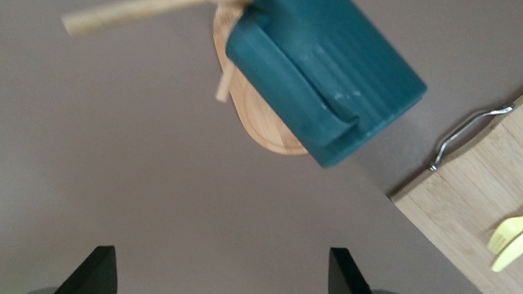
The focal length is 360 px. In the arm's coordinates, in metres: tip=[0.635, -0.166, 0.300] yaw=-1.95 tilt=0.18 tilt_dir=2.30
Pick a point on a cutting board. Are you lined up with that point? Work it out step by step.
Cutting board: at (487, 183)
Where the gripper would land: (255, 122)
Offset right in the picture ≈ 0.284 m
Offset up in the picture ≈ -0.074 m
Picture right, in the arm's axes = (cos(yaw), sin(yaw)) = (cos(-1.95), sin(-1.95)) = (-0.370, -0.929)
Picture up, in the arm's axes = (-sin(yaw), cos(yaw)) = (0.929, -0.370)
Move = offset right * picture right + offset up * picture up = 0.284 * (-0.370, -0.929) + (-0.074) * (0.929, -0.370) = (-0.174, -0.236) m
New position = tip + move = (0.635, -0.166) + (-0.174, -0.236) = (0.461, -0.402) m
Distance to move = sqrt((-0.174)^2 + (-0.236)^2) = 0.293 m
Lined up (within 0.02 m)? 0.293 >= 0.02, so no
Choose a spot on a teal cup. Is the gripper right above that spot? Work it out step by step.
Teal cup: at (302, 44)
Where the gripper would land: (255, 122)
Offset right in the picture ≈ 0.037 m
Offset up in the picture ≈ 0.098 m
Picture right, in the arm's axes = (cos(yaw), sin(yaw)) = (cos(-1.95), sin(-1.95)) = (-0.370, -0.929)
Picture up, in the arm's axes = (-sin(yaw), cos(yaw)) = (0.929, -0.370)
Move = offset right * picture right + offset up * picture up = 0.037 * (-0.370, -0.929) + 0.098 * (0.929, -0.370) = (0.077, -0.071) m
New position = tip + move = (0.635, -0.166) + (0.077, -0.071) = (0.712, -0.237) m
Distance to move = sqrt(0.077^2 + (-0.071)^2) = 0.105 m
Lined up (within 0.02 m)? 0.105 >= 0.02, so no
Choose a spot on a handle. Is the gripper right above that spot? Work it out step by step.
Handle: at (507, 109)
Where the gripper would land: (255, 122)
Offset right in the picture ≈ 0.295 m
Offset up in the picture ≈ 0.017 m
Picture right, in the arm's axes = (cos(yaw), sin(yaw)) = (cos(-1.95), sin(-1.95)) = (-0.370, -0.929)
Picture up, in the arm's axes = (-sin(yaw), cos(yaw)) = (0.929, -0.370)
Move = offset right * picture right + offset up * picture up = 0.295 * (-0.370, -0.929) + 0.017 * (0.929, -0.370) = (-0.093, -0.280) m
New position = tip + move = (0.635, -0.166) + (-0.093, -0.280) = (0.542, -0.446) m
Distance to move = sqrt((-0.093)^2 + (-0.280)^2) = 0.295 m
Lined up (within 0.02 m)? 0.295 >= 0.02, so no
